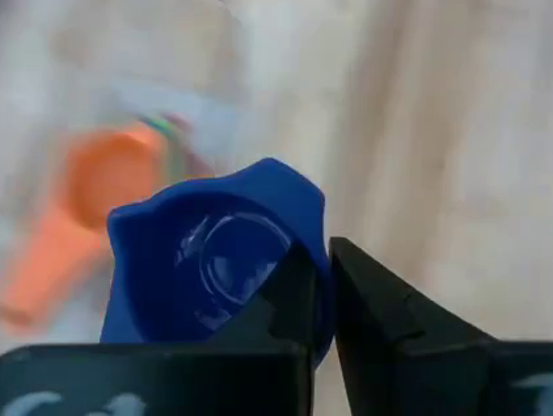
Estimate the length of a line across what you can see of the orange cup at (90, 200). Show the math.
Real size ~ 13.2 cm
Edges: (4, 323), (144, 125)
Size in the image = sqrt((144 - 4)**2 + (323 - 125)**2) = 242 px
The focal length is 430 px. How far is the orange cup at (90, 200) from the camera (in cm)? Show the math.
Depth = focal length * real size / size in the image = 430 * 13.2 / 242 = 23.5 cm
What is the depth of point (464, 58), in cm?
29.1
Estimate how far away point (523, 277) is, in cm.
25.7
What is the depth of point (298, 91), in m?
0.300
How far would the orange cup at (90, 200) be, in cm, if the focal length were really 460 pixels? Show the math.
Depth = focal length * real size / size in the image = 460 * 13.2 / 242 = 25.1 cm
